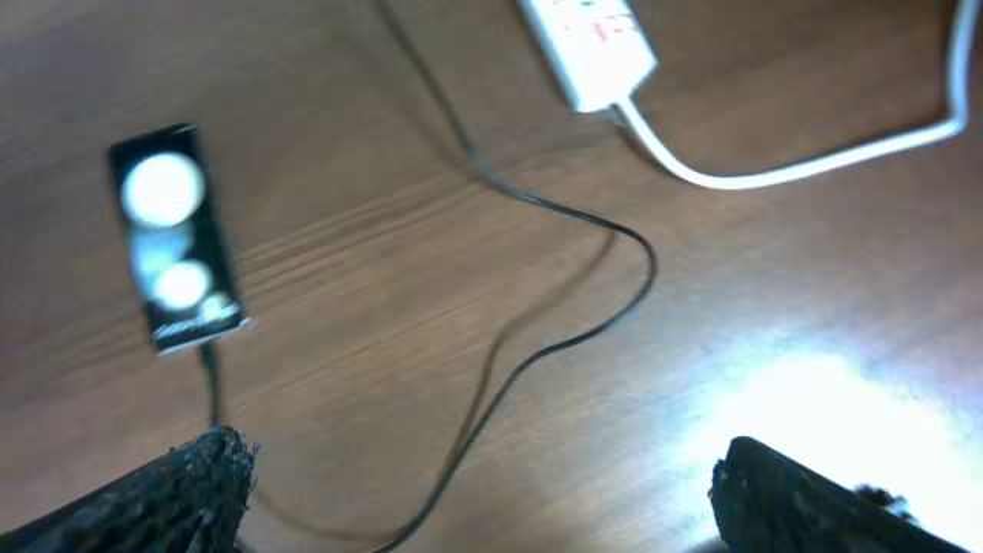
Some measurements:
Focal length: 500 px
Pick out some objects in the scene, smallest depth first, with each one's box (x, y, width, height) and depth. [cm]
- black cable: [198, 341, 25, 86]; 36.5 cm
- white power strip: [521, 0, 460, 190]; 36.8 cm
- black rectangular device: [108, 124, 139, 229]; 37.7 cm
- white cable: [616, 0, 364, 190]; 40.1 cm

